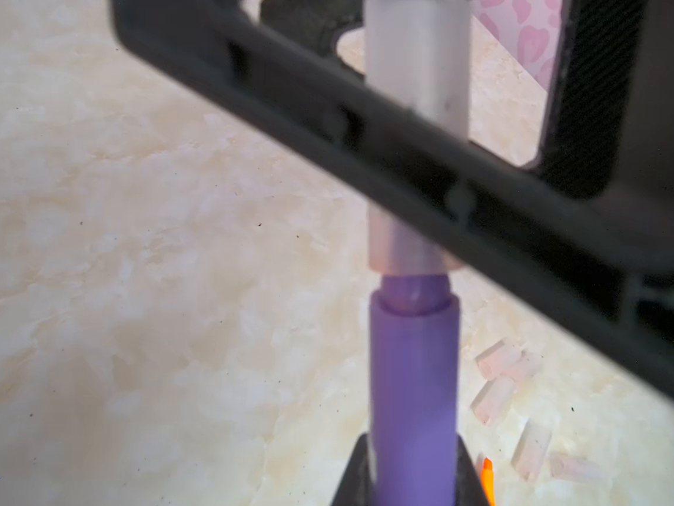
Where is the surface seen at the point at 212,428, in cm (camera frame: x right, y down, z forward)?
(-7.0, 9.6, 25.6)

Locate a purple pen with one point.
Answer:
(411, 379)

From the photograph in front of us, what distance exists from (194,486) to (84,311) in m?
0.118

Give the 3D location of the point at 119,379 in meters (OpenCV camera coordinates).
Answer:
(-0.121, 0.067, 0.259)

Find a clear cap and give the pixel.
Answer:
(417,55)

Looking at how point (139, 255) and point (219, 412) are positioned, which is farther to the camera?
point (139, 255)

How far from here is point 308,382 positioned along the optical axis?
0.278 m

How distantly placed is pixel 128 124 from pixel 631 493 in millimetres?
482

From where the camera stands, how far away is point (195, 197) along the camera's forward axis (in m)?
0.326

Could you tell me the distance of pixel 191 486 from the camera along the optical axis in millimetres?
241

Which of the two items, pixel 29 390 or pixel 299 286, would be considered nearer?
pixel 29 390

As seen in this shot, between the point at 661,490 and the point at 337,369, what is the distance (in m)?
0.284

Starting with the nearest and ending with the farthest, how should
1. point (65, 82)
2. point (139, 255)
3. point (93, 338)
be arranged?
point (93, 338), point (139, 255), point (65, 82)

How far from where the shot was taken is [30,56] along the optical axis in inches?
13.92

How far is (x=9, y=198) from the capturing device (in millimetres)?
296

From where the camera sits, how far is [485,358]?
313 millimetres

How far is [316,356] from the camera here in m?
0.287

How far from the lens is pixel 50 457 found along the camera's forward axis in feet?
0.777

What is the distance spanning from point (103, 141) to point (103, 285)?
113 mm
